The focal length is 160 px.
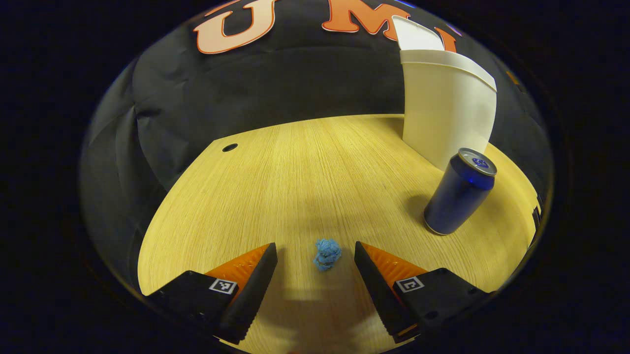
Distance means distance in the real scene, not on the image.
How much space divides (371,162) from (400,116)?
39.4cm

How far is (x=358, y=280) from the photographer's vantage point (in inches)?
5.08

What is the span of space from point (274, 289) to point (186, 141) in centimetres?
59.2

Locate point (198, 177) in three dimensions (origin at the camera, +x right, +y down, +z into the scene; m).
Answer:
(-0.297, -0.009, 0.324)

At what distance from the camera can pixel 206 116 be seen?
0.416 meters

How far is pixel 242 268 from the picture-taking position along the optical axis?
0.311 ft

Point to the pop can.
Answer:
(459, 191)

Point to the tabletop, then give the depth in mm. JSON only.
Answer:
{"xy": [305, 167], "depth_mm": 299}

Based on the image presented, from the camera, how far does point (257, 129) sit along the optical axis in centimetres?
51.6

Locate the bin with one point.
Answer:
[445,105]

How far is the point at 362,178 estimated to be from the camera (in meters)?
0.257

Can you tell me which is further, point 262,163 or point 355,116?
point 355,116

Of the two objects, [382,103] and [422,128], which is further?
[382,103]

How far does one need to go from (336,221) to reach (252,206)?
0.433 feet

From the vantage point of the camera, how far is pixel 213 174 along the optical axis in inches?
12.80

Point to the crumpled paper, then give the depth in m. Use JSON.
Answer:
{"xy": [327, 254], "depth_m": 0.145}

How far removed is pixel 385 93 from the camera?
0.450 metres

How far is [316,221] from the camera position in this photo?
0.650ft

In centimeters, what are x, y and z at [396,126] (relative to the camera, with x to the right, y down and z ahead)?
(26.6, -20.1, 43.5)

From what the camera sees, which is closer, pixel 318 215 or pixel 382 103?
pixel 318 215

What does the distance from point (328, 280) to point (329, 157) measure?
0.254m
